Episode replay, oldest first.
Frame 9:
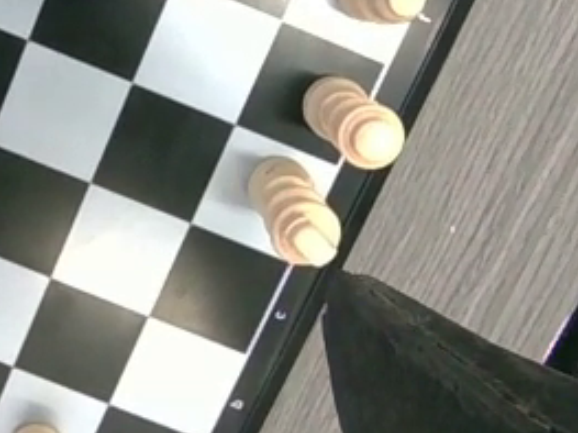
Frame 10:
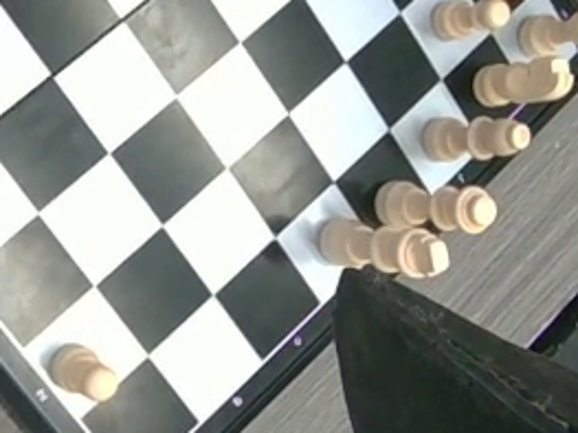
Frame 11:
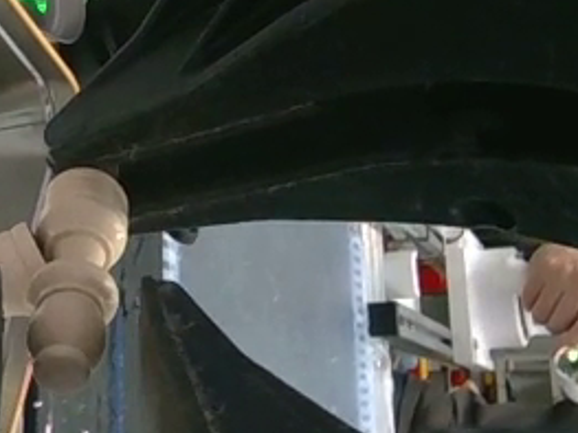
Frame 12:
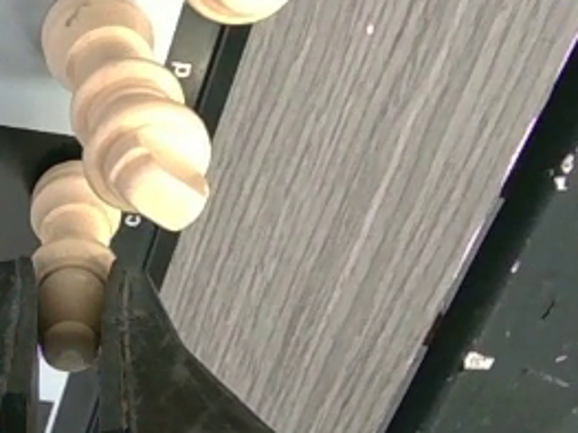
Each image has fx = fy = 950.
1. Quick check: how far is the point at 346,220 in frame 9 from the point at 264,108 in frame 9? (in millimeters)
41 mm
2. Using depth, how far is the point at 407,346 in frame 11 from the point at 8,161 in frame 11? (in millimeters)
649 mm
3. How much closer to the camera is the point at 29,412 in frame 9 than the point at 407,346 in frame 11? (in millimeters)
628 mm
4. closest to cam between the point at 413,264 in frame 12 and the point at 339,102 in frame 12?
the point at 339,102 in frame 12
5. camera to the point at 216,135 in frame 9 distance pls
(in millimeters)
272 mm
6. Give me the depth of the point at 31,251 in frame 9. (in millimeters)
273 mm
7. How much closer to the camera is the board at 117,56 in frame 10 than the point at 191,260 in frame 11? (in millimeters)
202 mm
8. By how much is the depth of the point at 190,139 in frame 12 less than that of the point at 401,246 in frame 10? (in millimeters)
203 mm
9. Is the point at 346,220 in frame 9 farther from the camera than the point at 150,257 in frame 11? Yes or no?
no
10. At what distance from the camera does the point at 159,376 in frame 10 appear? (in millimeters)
329 mm
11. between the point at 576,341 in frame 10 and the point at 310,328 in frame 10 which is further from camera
the point at 576,341 in frame 10
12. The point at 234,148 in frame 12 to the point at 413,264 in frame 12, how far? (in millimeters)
59 mm
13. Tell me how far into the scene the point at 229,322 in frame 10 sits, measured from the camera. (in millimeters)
342 mm
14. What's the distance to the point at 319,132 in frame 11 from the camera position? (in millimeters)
164 mm
